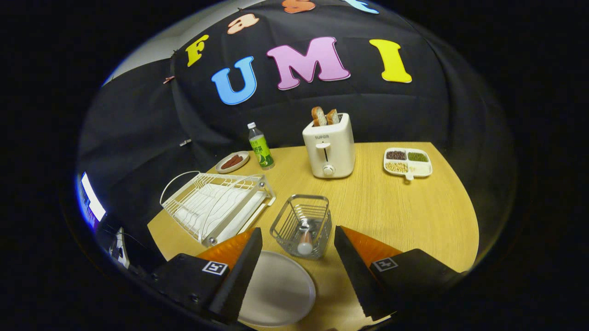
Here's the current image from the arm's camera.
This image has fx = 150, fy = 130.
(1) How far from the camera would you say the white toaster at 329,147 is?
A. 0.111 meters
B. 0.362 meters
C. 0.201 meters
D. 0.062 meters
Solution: B
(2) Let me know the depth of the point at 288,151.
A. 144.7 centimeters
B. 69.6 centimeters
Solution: B
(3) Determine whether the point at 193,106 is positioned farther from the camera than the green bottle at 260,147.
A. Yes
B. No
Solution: A
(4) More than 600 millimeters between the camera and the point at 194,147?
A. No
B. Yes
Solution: B
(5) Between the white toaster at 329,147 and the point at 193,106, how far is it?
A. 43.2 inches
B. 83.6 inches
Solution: A
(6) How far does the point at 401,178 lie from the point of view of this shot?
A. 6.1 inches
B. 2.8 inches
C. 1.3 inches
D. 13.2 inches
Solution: D
